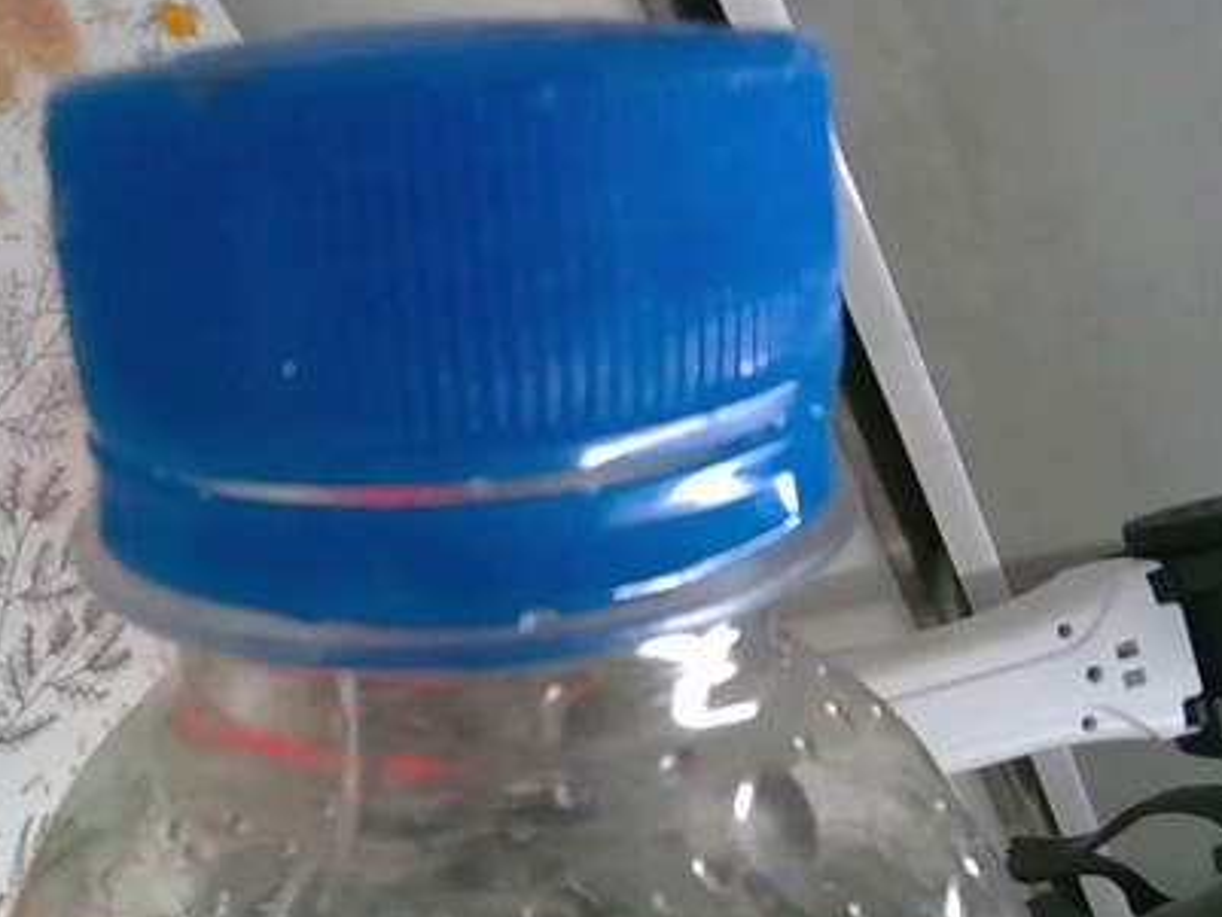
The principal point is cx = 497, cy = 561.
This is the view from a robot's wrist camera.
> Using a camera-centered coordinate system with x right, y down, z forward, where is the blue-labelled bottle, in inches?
[0.0, -0.2, 2.3]
